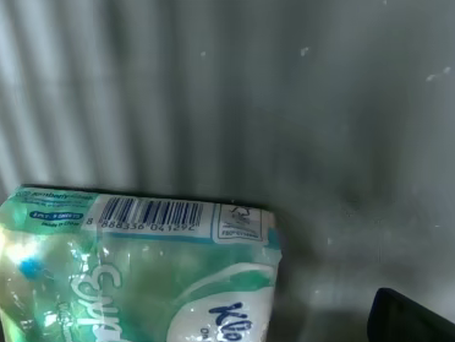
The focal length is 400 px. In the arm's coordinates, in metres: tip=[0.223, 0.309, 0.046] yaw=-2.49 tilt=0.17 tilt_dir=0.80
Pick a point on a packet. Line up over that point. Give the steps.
Packet: at (135, 275)
Where the gripper would land: (167, 310)
Gap right in the image: about -0.008 m
Gap up in the image: about 0.008 m
Image right, in the arm's axes = (cos(yaw), sin(yaw)) = (cos(-2.49), sin(-2.49)) = (-0.795, -0.606)
Image up, in the arm's axes = (-sin(yaw), cos(yaw)) = (0.606, -0.795)
Move = gap right * image right + gap up * image up = -0.008 * (-0.795, -0.606) + 0.008 * (0.606, -0.795) = (0.011, -0.002) m
Goal = tip + move = (0.223, 0.309) + (0.011, -0.002) = (0.234, 0.307) m
Distance to move = sqrt(0.011^2 + (-0.002)^2) = 0.011 m
Lined up before moving (within 0.02 m)? 0.011 < 0.02, so yes
